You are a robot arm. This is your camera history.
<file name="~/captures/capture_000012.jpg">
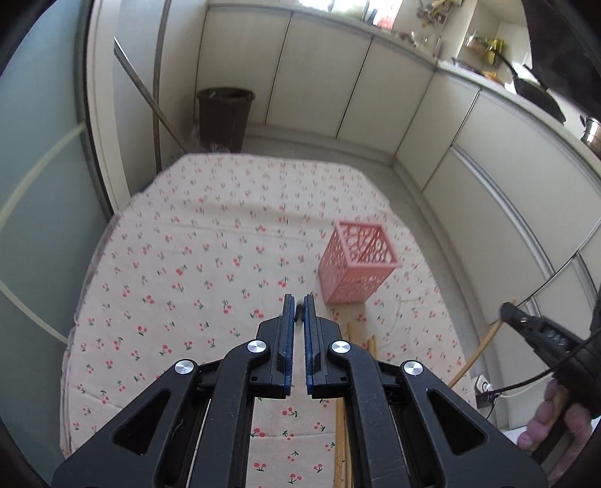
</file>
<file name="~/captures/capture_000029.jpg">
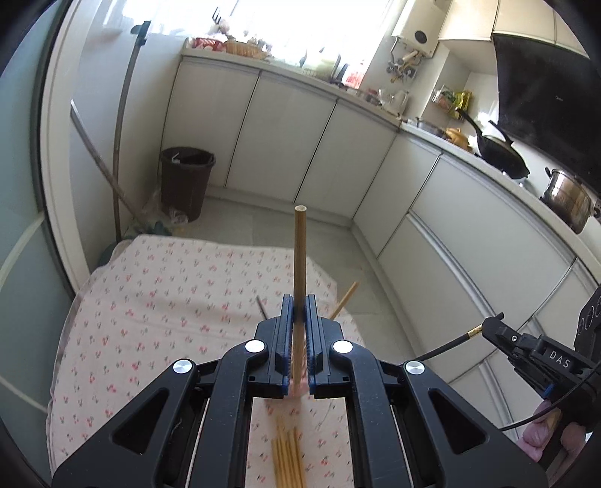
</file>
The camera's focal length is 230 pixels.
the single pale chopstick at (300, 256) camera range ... 11 cm.
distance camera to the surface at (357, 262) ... 127 cm.
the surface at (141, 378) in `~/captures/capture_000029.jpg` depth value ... 26 cm.
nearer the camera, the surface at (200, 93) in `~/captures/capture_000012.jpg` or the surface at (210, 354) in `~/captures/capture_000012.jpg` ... The surface at (210, 354) in `~/captures/capture_000012.jpg`.
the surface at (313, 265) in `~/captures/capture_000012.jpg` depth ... 37 cm.
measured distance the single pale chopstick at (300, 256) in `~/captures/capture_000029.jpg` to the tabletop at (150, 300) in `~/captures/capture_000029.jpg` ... 40 cm.
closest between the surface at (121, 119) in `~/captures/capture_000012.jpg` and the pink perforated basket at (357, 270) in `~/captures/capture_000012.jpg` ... The pink perforated basket at (357, 270) in `~/captures/capture_000012.jpg`.
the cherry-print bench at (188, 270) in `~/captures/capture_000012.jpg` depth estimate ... 31 cm.
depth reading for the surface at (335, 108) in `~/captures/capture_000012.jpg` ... 107 cm.
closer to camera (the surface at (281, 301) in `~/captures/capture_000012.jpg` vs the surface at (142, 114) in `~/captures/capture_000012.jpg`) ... The surface at (281, 301) in `~/captures/capture_000012.jpg`.
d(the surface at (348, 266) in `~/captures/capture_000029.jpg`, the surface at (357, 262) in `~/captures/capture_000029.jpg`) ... 9 cm.
